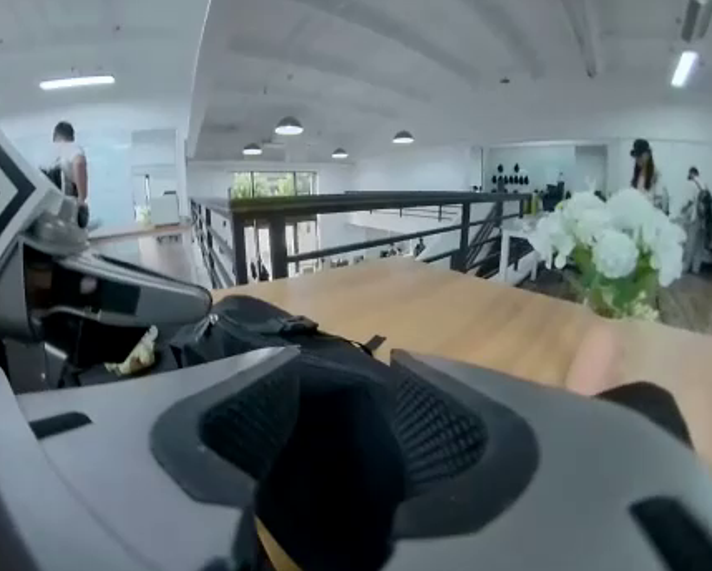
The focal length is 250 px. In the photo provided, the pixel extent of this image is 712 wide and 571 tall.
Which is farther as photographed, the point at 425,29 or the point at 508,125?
the point at 508,125

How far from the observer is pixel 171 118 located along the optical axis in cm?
330.7

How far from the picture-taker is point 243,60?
2726 mm

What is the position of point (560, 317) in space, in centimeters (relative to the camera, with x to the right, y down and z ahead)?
(47.1, 9.5, 50.7)

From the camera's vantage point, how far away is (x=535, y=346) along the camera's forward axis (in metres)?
0.431

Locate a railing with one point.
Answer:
(354, 218)

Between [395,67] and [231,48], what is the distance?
9.537 ft

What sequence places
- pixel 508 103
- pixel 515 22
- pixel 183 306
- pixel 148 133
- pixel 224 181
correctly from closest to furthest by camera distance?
pixel 183 306
pixel 515 22
pixel 148 133
pixel 508 103
pixel 224 181

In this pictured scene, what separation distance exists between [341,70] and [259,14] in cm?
190.6

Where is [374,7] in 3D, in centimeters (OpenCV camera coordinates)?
(31.0, -350.1, 197.9)

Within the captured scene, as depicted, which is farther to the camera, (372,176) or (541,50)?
(372,176)

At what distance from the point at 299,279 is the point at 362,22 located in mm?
3874

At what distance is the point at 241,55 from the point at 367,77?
2393 mm

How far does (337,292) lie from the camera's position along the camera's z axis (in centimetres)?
69.8

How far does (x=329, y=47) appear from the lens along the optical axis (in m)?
2.787

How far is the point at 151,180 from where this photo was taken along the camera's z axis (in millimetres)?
3691

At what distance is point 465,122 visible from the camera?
4850mm

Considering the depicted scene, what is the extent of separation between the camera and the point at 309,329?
0.297 meters
